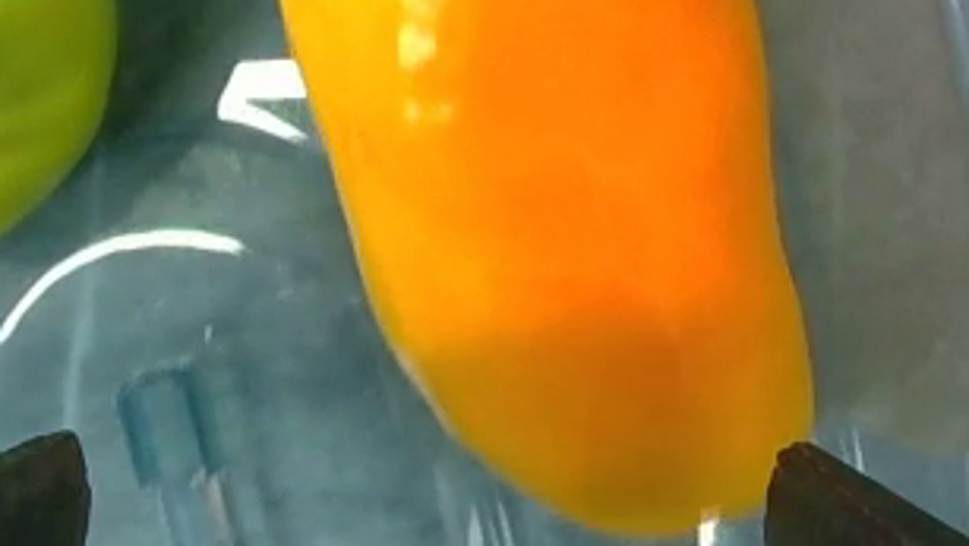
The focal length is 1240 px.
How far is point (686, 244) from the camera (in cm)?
15.5
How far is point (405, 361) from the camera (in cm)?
16.8
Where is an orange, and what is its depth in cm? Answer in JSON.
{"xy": [538, 121], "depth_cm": 14.9}
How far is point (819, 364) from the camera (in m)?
0.207
